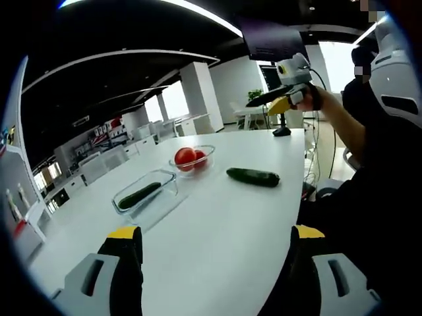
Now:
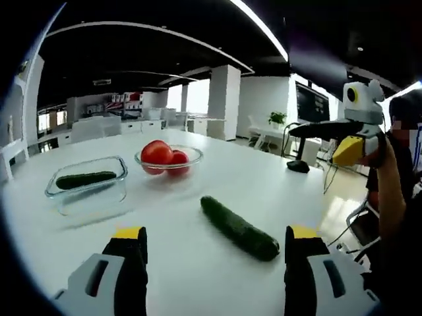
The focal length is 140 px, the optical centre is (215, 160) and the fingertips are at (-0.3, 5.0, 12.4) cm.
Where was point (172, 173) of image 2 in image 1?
[197, 166]
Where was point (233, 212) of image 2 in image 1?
[247, 169]
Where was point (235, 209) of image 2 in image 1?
[247, 167]
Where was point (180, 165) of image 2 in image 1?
[202, 158]
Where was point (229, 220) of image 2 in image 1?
[247, 173]
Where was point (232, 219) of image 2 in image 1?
[248, 172]
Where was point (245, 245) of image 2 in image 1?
[260, 182]
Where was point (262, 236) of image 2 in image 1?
[267, 173]
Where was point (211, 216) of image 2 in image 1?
[236, 177]
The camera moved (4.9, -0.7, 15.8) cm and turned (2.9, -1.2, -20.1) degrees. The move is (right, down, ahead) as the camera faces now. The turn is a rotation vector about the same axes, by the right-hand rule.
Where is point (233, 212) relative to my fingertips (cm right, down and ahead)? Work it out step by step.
Same point in image 1: (247, 169)
Lens distortion: too large to triangulate
Depth by eye ≈ 19.9 cm
Right of the camera ≈ 2.7 cm
Down from the camera ≈ 7.8 cm
Offset = (right, down, depth) - fingertips = (2.7, 7.8, 19.9) - (-0.3, 5.0, 12.4) = (3.0, 2.8, 7.5) cm
Would the fingertips close on that exact spot? no
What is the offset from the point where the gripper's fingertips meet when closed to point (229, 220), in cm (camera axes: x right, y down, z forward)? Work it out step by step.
Same point in image 1: (247, 173)
Lens distortion: too large to triangulate
Depth by eye ≈ 18.2 cm
Right of the camera ≈ 1.9 cm
Down from the camera ≈ 8.4 cm
Offset = (right, down, depth) - fingertips = (1.9, 8.4, 18.2) - (-0.3, 5.0, 12.4) = (2.2, 3.4, 5.8) cm
Would the fingertips close on that exact spot? no
